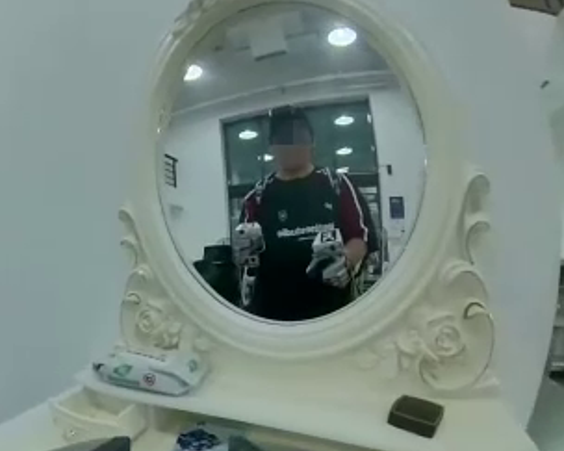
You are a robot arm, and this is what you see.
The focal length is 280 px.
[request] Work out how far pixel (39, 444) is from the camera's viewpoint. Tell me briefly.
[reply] It's roughly 24.8 centimeters from the lens.
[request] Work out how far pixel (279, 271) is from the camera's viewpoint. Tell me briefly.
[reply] It's roughly 49.9 centimeters from the lens.
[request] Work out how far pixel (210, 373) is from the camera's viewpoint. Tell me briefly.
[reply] It's roughly 44.3 centimeters from the lens.
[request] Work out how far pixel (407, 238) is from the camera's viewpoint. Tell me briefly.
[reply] It's roughly 45.2 centimeters from the lens.
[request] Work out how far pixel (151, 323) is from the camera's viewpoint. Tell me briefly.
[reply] It's roughly 45.9 centimeters from the lens.
